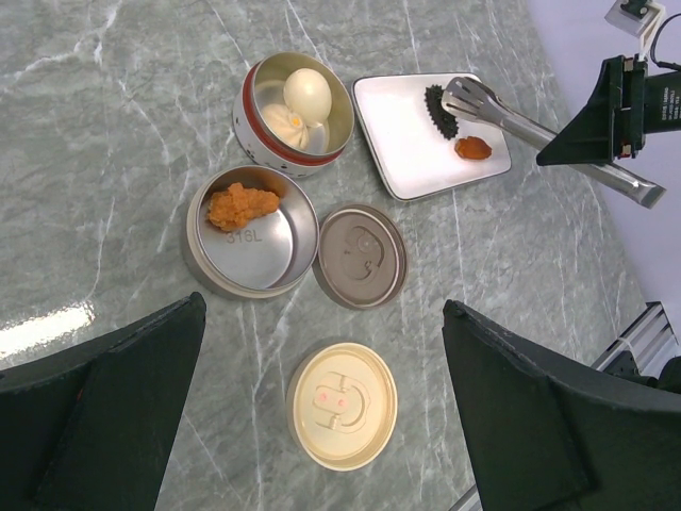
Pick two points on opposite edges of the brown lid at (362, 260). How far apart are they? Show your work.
Physical span: about 11.5 cm
Edges: (362, 204), (362, 308)
Span in the image = 308 - 204 = 104 px
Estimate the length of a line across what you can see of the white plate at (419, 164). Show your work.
Physical span: about 15.6 cm
Edges: (415, 75), (449, 187)
Span in the image = sqrt((449 - 415)^2 + (187 - 75)^2) = 117 px
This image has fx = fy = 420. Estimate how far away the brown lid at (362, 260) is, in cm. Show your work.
Depth = focal length * physical span / span in the image = 420 * 11.5 / 104 = 46.4 cm
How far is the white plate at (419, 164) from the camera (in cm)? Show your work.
Depth = focal length * physical span / span in the image = 420 * 15.6 / 117 = 56.0 cm
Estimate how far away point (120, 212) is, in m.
0.347
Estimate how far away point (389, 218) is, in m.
0.478
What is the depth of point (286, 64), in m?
0.412
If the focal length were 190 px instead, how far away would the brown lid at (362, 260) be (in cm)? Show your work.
Depth = focal length * physical span / span in the image = 190 * 11.5 / 104 = 21.0 cm
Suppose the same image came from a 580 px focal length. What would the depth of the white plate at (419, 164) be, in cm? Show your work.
Depth = focal length * physical span / span in the image = 580 * 15.6 / 117 = 77.3 cm
